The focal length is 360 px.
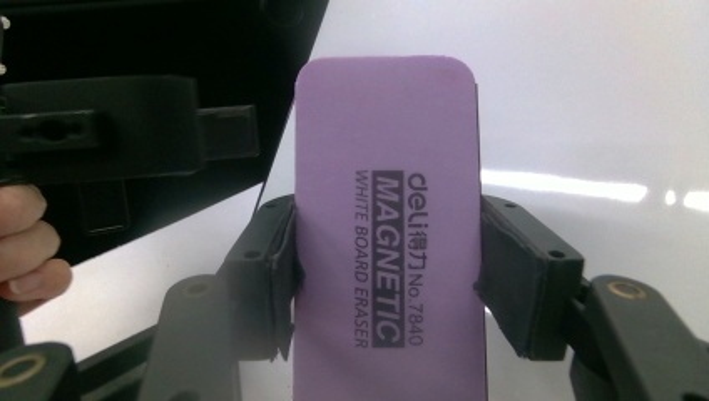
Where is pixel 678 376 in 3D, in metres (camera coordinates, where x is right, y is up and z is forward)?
(0.042, -0.023, 0.047)

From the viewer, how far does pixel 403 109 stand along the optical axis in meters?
0.085

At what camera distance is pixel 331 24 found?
30.2cm

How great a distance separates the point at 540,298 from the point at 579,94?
5.25 inches

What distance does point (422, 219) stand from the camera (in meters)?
0.085

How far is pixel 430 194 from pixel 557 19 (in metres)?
0.153

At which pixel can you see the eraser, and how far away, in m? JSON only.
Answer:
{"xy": [388, 233], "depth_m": 0.085}

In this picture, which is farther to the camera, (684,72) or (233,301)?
(684,72)

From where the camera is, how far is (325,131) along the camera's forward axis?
0.279ft

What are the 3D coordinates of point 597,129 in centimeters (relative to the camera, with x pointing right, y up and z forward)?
(10.5, 3.1, 15.4)

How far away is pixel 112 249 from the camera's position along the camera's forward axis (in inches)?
16.29

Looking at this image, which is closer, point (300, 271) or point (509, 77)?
point (300, 271)

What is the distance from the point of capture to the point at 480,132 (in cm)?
18.9

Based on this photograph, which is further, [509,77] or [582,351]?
[509,77]

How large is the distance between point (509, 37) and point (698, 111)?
9.1 centimetres

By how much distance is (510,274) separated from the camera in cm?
7.5

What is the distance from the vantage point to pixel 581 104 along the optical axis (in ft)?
0.527
